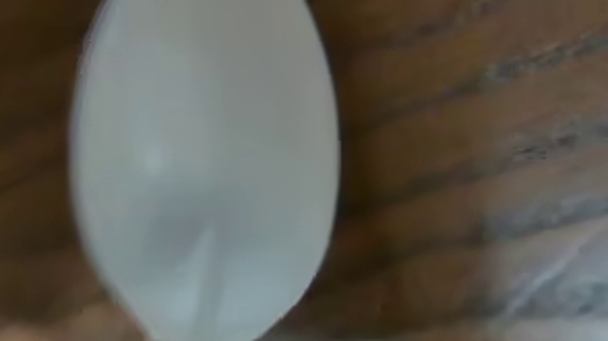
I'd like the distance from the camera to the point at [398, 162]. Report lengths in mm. 103 millimeters
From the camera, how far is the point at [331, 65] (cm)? 10.0 centimeters
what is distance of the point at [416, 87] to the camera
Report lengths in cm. 10.0 centimeters
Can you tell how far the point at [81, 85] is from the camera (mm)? 93 millimeters
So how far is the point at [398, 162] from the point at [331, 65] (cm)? 1.7 centimeters
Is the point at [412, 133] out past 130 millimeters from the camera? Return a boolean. False
